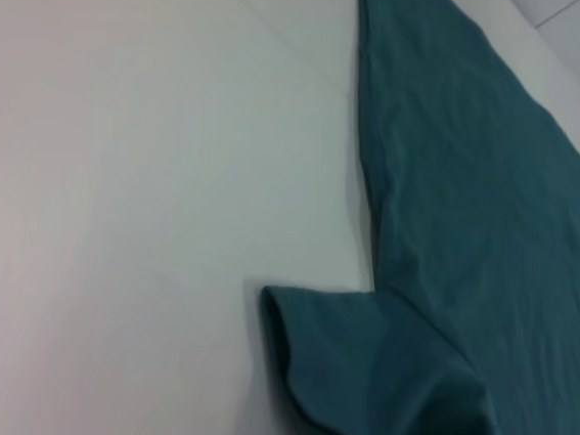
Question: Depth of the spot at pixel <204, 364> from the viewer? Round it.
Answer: Roughly 19 centimeters.

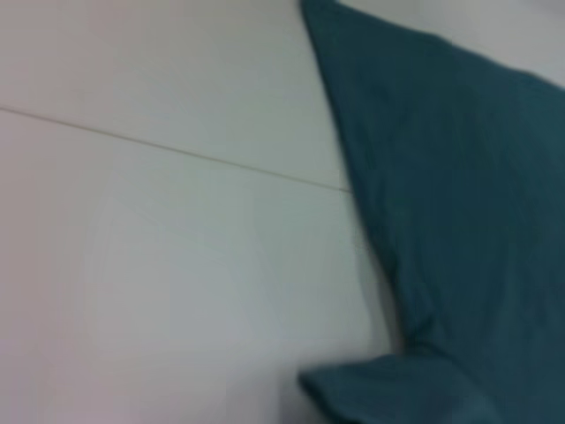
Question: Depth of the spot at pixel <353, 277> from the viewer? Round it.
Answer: Roughly 33 centimeters.

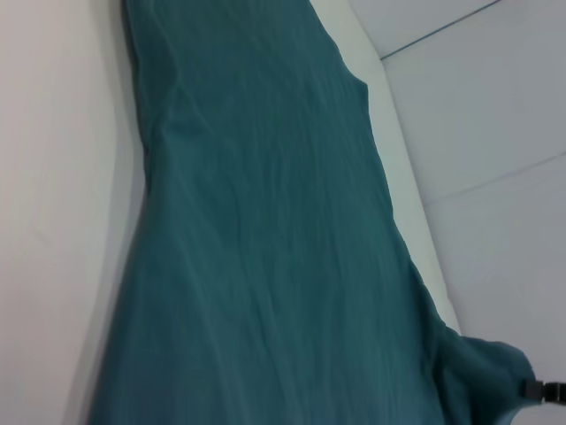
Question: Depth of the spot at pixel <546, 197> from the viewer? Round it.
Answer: Roughly 93 centimeters.

